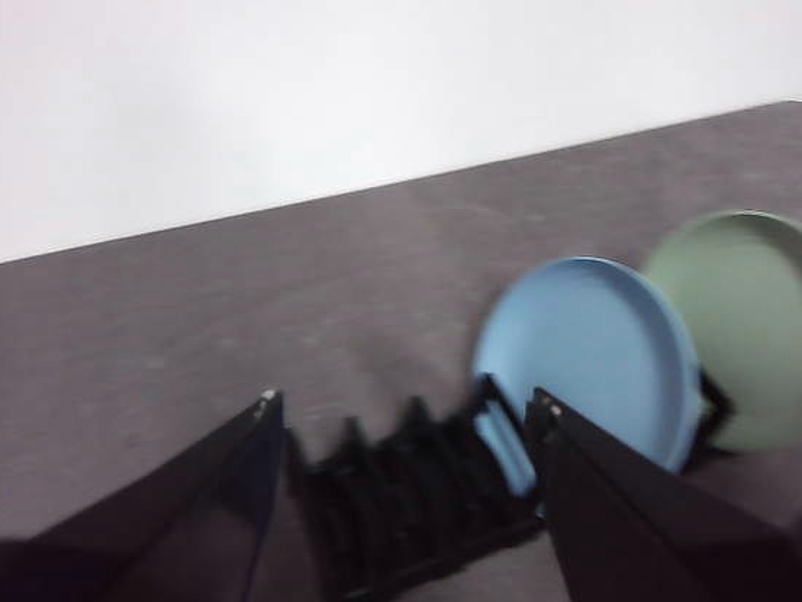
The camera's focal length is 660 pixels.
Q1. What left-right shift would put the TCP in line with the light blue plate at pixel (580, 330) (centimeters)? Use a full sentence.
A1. Measured left/right from the fingertips, the light blue plate at pixel (580, 330) sits 14.0 cm to the right.

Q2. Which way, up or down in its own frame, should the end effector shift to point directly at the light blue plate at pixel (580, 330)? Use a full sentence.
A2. In the gripper frame, the vertical direction toward the light blue plate at pixel (580, 330) is down.

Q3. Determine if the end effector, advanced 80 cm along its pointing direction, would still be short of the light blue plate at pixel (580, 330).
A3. No.

